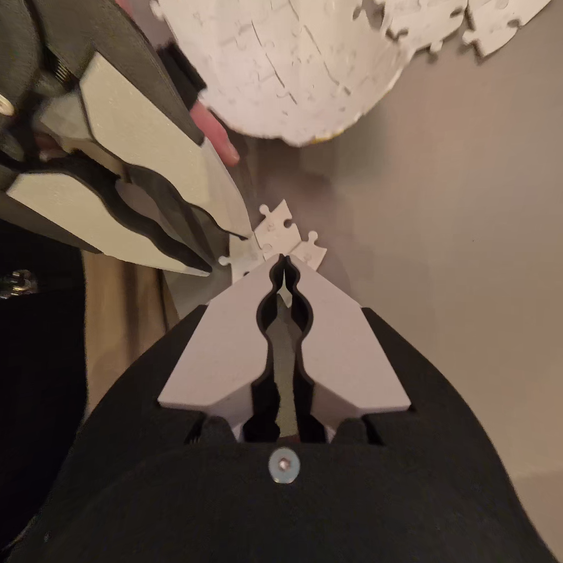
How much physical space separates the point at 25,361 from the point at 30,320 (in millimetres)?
25

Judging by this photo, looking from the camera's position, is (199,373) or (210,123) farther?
(210,123)

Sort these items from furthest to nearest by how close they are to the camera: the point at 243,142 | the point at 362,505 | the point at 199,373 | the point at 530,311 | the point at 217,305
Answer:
1. the point at 243,142
2. the point at 530,311
3. the point at 217,305
4. the point at 199,373
5. the point at 362,505

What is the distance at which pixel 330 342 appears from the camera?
0.081m

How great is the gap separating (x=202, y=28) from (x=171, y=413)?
197 mm

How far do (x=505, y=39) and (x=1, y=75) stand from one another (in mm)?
217

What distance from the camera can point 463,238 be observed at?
136mm

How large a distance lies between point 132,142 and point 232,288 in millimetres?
70

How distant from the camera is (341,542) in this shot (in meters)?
0.040

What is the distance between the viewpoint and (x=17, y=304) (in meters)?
0.161

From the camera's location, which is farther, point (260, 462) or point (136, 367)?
point (136, 367)

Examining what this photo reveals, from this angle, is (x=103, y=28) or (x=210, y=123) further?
(x=210, y=123)

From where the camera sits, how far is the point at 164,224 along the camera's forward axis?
7.60 inches

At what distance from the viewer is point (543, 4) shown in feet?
0.428

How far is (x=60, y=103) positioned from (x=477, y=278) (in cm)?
19.5

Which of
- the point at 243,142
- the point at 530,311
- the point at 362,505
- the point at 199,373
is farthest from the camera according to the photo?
the point at 243,142

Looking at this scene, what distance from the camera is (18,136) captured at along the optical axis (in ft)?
0.330

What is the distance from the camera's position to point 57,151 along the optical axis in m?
0.126

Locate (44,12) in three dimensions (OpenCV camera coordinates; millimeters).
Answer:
(-72, -81, 82)

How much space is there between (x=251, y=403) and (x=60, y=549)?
0.133ft

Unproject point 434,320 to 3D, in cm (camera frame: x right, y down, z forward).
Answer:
(8.0, 2.1, 13.7)

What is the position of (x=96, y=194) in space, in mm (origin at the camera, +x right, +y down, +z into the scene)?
(-81, -38, 117)

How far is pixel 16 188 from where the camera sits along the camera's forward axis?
0.110 metres
